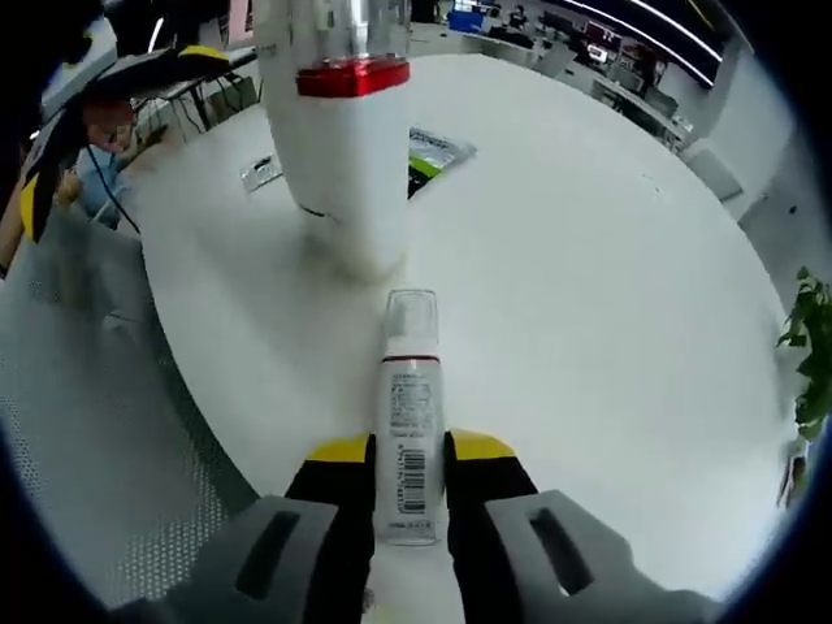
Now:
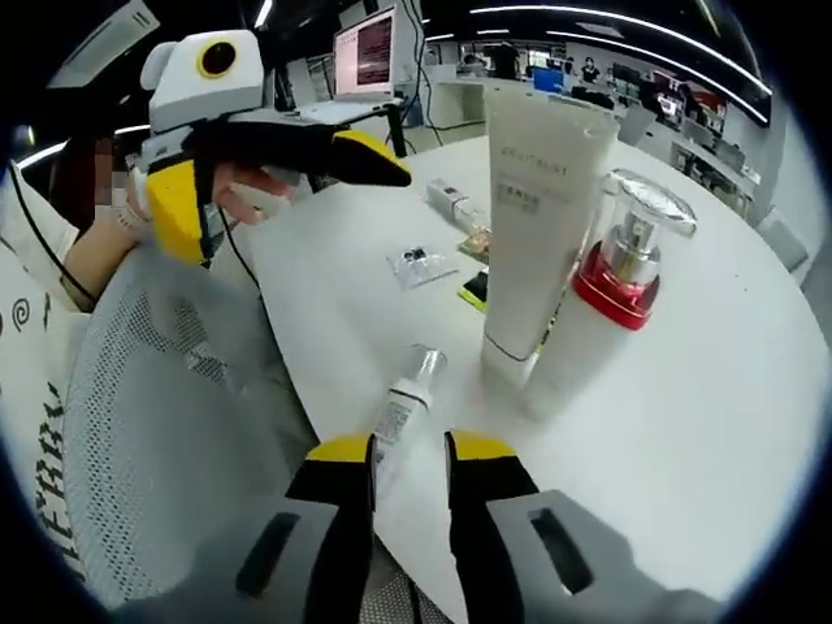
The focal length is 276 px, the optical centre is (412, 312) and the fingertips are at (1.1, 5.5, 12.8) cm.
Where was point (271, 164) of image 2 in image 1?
[134, 95]
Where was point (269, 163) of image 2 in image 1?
[133, 94]
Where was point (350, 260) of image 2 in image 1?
[210, 182]
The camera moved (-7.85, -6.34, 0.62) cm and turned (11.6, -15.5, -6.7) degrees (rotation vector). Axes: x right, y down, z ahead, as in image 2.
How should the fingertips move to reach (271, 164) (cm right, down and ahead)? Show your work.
Match in image 1: (134, 95)
Lens distortion: too large to triangulate
Estimated depth ≈ 13.7 cm
Right of the camera ≈ -8.8 cm
Down from the camera ≈ -9.2 cm
Offset = (right, down, depth) - fingertips = (-8.8, -9.2, 13.7) - (1.1, 5.5, 12.8) = (-9.9, -14.7, 0.9) cm
If I closed now, would that point be between the fingertips? no
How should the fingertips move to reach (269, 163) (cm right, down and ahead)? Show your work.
Match in image 1: (133, 94)
Lens distortion: too large to triangulate
Estimated depth ≈ 13.5 cm
Right of the camera ≈ -8.8 cm
Down from the camera ≈ -9.2 cm
Offset = (right, down, depth) - fingertips = (-8.8, -9.2, 13.5) - (1.1, 5.5, 12.8) = (-9.9, -14.7, 0.7) cm
If I closed now, would that point be between the fingertips? no
